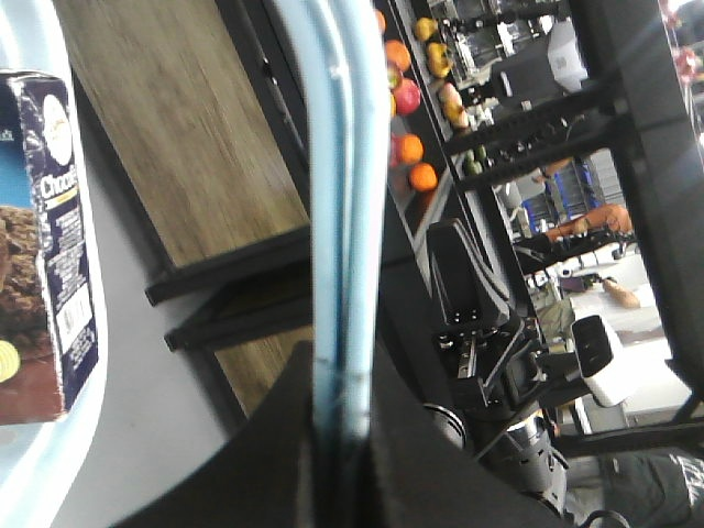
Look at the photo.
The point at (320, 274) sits 84 millimetres from the camera.
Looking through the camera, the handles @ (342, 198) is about 81 millimetres away.
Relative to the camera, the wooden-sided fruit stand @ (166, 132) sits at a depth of 1223 millimetres.
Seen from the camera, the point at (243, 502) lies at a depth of 62 millimetres.
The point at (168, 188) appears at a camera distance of 1273 millimetres.
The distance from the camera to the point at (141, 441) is 1280 millimetres.
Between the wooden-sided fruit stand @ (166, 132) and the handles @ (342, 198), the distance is 1228 millimetres.
